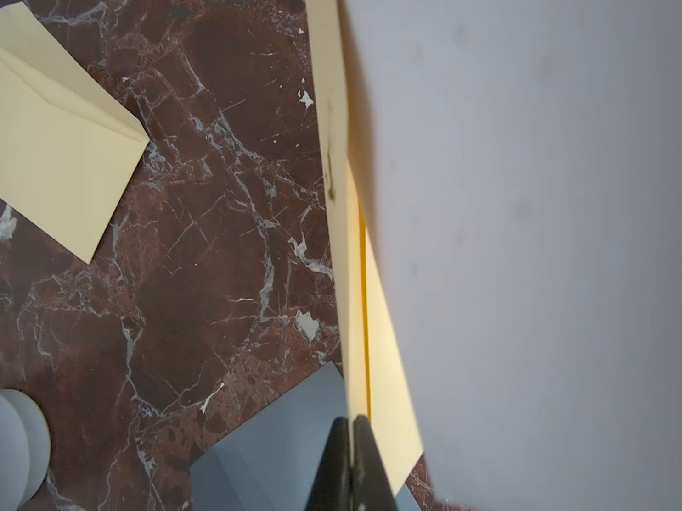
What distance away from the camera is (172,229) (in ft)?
0.835

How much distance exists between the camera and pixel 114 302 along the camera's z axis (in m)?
0.262

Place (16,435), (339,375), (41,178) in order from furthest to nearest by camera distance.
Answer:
(41,178) > (16,435) > (339,375)

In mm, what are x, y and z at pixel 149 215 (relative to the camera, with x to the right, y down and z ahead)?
(-155, -31, 260)

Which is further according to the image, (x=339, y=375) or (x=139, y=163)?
(x=139, y=163)

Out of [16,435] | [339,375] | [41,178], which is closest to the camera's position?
[339,375]

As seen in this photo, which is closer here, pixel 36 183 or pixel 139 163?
pixel 139 163

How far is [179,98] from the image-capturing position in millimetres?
262

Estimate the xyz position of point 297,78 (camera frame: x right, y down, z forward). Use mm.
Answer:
(-32, -127, 239)

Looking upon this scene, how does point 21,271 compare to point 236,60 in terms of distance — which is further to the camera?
point 21,271

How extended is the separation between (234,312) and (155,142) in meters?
0.150

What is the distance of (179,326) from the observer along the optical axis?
0.247 metres

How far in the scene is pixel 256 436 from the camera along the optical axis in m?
0.225

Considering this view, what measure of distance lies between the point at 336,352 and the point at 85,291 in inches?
8.65

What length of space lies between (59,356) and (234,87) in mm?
255

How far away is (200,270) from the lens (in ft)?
0.808

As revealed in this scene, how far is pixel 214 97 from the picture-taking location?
0.835 feet

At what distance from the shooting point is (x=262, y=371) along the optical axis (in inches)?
9.02

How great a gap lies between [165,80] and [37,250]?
0.179m

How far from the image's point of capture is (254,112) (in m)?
0.245

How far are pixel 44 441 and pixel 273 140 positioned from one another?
11.51 inches

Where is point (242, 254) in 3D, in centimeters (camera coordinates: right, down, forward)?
(-7.4, -0.1, 23.9)

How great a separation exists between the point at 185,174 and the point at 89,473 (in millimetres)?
238
